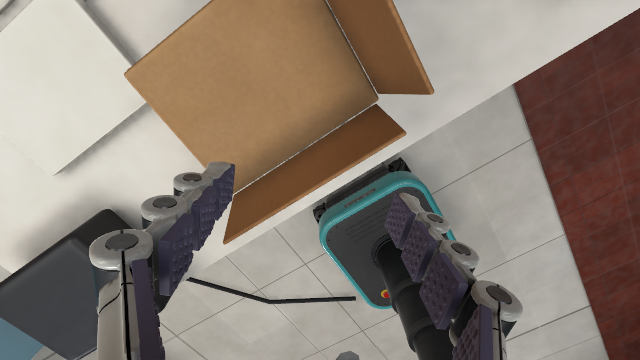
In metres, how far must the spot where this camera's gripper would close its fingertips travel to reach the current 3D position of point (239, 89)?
0.184

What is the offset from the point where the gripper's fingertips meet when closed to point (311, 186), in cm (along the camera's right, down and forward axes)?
(-0.4, -0.8, 9.2)

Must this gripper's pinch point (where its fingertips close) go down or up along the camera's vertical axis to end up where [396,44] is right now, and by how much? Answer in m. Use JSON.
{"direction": "up", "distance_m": 0.106}

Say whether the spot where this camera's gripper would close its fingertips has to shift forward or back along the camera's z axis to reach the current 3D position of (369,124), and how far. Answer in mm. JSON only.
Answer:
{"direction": "forward", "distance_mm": 114}

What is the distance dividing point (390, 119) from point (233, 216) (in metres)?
0.179

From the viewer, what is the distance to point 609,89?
114.5 cm

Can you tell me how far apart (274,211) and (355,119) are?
0.125 meters

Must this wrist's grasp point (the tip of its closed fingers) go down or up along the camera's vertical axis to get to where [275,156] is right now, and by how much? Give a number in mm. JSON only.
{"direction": "up", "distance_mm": 39}

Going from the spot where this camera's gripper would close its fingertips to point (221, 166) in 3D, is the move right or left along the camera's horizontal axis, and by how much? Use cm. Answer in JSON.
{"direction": "left", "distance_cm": 4.6}

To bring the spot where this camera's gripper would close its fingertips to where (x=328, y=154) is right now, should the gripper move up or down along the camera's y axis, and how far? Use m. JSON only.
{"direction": "up", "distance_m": 0.038}

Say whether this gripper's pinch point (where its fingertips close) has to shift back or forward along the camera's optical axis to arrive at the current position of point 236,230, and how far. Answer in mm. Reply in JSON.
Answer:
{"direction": "forward", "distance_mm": 110}

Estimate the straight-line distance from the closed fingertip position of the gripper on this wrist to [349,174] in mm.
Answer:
316

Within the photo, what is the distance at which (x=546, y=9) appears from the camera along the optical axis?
376 mm

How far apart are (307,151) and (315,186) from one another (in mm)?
69

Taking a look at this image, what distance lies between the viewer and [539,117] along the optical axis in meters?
1.181

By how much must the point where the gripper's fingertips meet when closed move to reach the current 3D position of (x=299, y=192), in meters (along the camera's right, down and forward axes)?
(-0.015, -0.003, 0.096)

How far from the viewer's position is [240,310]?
1558 millimetres

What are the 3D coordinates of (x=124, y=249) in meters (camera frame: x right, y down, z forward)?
(-0.054, 0.019, 0.077)

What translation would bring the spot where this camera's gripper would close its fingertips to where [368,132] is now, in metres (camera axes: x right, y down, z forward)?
(0.047, -0.057, 0.104)

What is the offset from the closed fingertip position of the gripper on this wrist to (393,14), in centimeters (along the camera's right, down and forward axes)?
(4.9, -11.6, 2.4)
